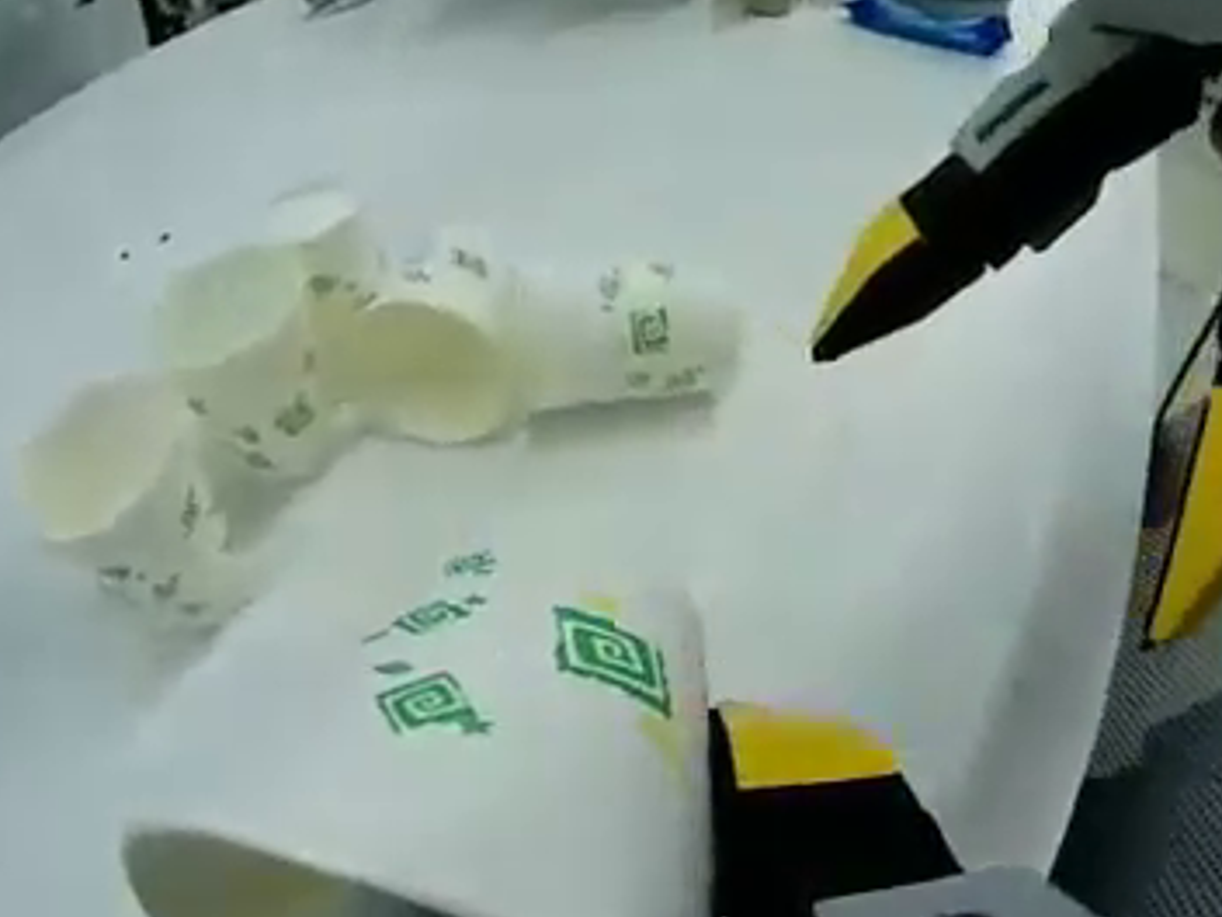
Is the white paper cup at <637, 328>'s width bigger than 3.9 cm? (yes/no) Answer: Yes
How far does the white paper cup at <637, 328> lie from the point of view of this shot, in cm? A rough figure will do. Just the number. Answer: 29
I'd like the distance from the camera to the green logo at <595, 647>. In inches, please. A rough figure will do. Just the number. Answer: 3
